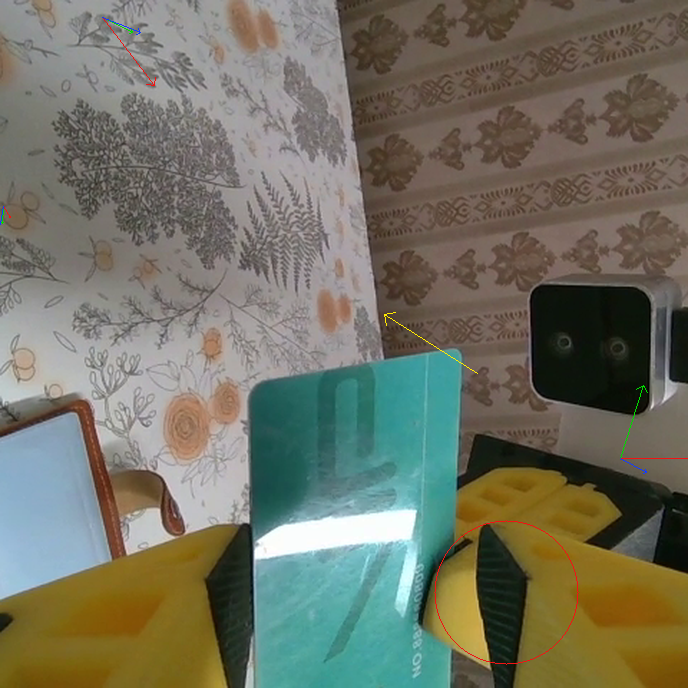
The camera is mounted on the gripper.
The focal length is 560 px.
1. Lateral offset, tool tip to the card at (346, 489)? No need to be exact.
4 mm to the left
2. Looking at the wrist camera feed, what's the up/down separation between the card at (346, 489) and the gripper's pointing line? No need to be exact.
4 mm up
